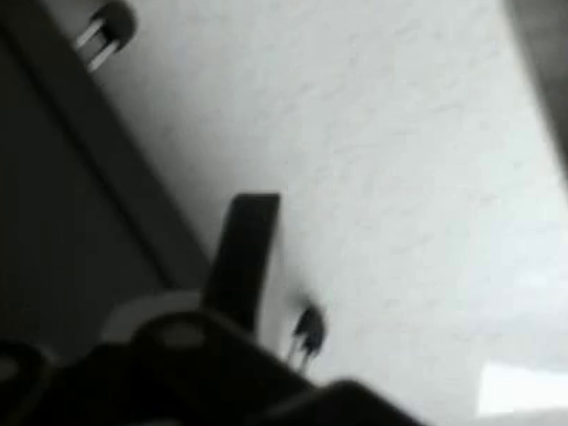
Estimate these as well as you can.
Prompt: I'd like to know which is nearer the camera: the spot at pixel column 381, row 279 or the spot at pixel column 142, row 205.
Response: the spot at pixel column 142, row 205

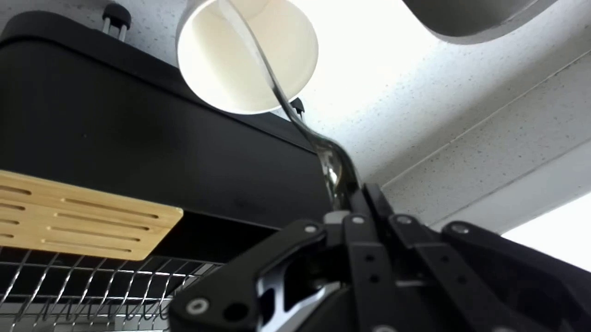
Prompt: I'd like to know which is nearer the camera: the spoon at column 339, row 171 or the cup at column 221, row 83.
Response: the spoon

